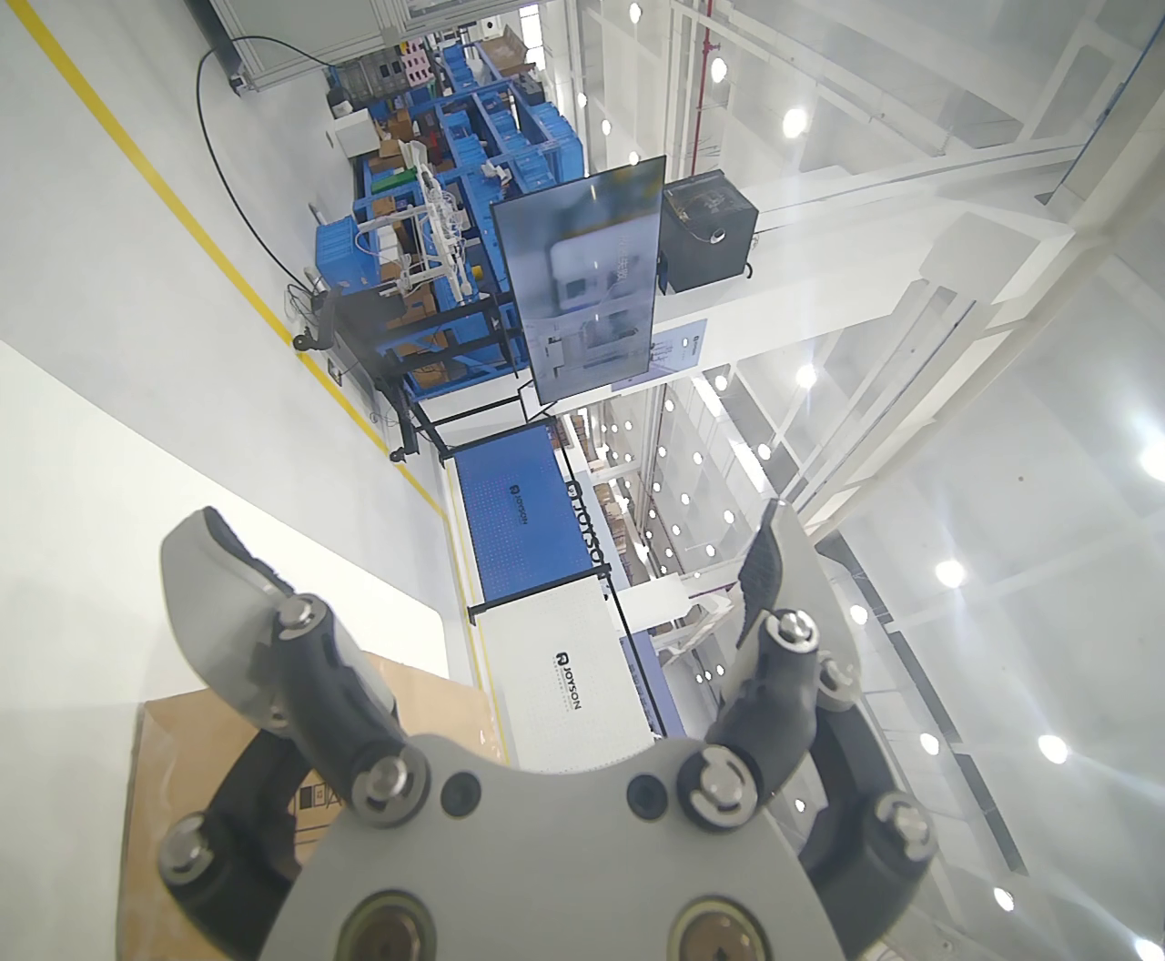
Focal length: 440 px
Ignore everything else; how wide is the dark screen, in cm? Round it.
Probably around 80 centimetres.

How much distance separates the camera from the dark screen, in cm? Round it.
235 centimetres from the camera.

